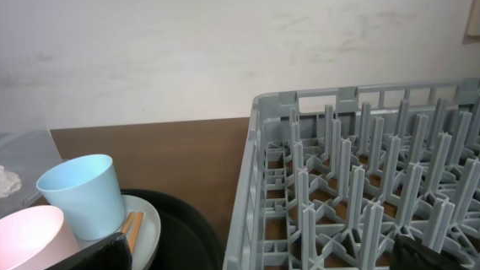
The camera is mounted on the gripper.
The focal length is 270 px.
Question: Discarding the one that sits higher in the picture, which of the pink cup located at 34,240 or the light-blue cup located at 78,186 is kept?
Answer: The pink cup.

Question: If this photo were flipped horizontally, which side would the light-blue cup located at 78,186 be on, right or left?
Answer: Right.

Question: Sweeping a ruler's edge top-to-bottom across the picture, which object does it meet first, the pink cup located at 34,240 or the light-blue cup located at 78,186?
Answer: The light-blue cup.

